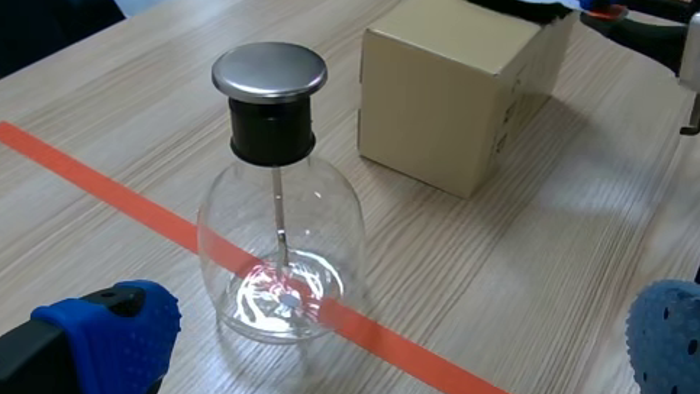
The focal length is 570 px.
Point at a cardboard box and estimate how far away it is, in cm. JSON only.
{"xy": [460, 74], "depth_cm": 35.5}
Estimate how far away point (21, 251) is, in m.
0.378
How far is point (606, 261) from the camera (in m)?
0.383
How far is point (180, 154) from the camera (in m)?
0.445
